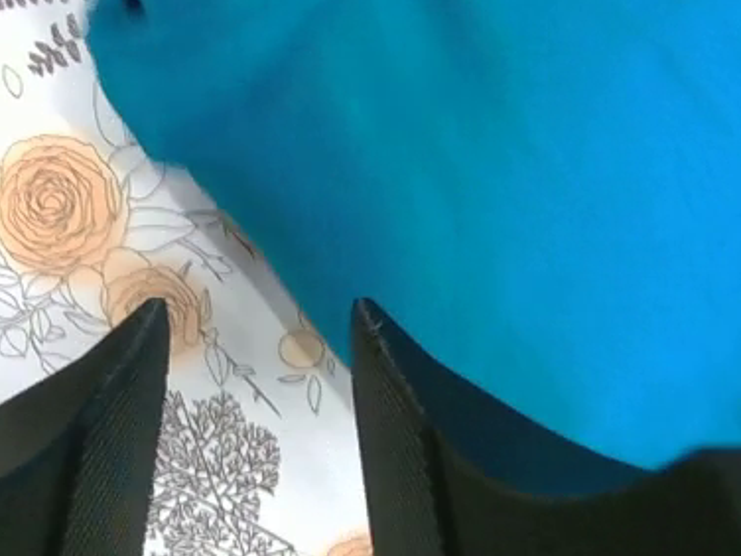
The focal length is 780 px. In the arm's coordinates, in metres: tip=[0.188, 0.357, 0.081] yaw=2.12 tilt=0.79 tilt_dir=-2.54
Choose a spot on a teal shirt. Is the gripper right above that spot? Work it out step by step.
Teal shirt: at (580, 71)
Where the gripper would land: (272, 269)
Error right in the image ≈ 0.076 m
Error up in the image ≈ 0.052 m
Image right, in the arm's axes = (cos(yaw), sin(yaw)) = (cos(2.12), sin(2.12)) = (-0.522, 0.853)
Image up, in the arm's axes = (-sin(yaw), cos(yaw)) = (-0.853, -0.522)
Move = error right × image right + error up × image up = 0.076 × (-0.522, 0.853) + 0.052 × (-0.853, -0.522) = (-0.084, 0.038) m
Target = tip + move = (0.188, 0.357) + (-0.084, 0.038) = (0.104, 0.395) m
Distance to move = √((-0.084)² + 0.038²) = 0.092 m
Lined up (within 0.02 m)? 0.092 ≥ 0.02, so no
